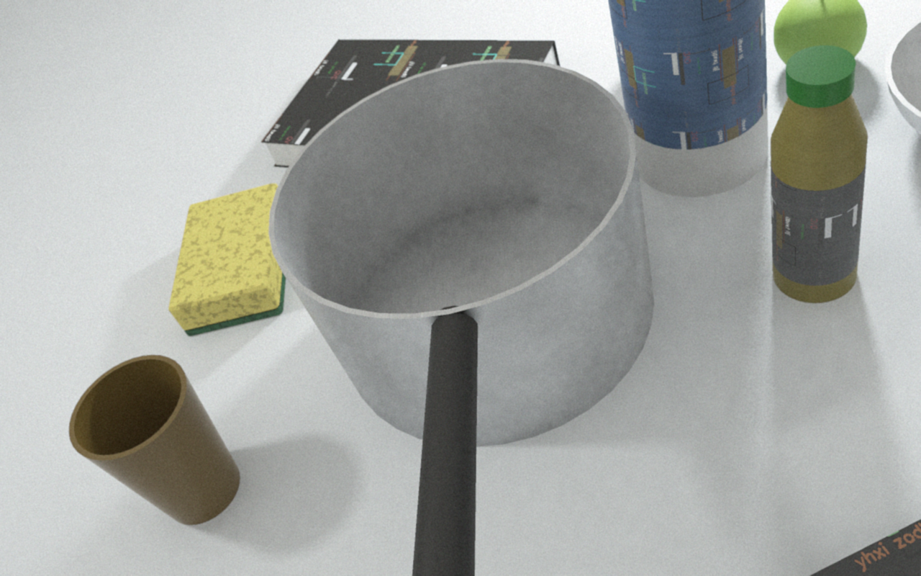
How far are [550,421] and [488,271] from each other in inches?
5.02

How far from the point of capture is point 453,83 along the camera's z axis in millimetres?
557

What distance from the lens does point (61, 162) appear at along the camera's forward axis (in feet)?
2.692

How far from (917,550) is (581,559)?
0.485 feet

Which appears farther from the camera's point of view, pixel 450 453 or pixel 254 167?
pixel 254 167

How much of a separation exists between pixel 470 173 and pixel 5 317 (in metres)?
0.374

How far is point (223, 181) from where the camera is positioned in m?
0.736

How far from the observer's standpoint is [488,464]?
49.3cm

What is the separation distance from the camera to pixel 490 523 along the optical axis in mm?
469

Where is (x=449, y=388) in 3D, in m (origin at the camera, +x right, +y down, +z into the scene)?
(-0.005, 0.041, 0.375)

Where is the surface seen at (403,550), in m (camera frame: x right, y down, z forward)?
(-0.030, 0.135, 0.472)

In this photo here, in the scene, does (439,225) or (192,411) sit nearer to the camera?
(192,411)

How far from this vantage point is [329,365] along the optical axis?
0.571 meters

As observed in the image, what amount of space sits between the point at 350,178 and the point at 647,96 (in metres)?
0.187

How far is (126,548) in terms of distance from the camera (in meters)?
0.518

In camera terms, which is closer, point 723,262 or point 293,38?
point 723,262

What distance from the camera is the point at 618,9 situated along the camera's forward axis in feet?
1.688
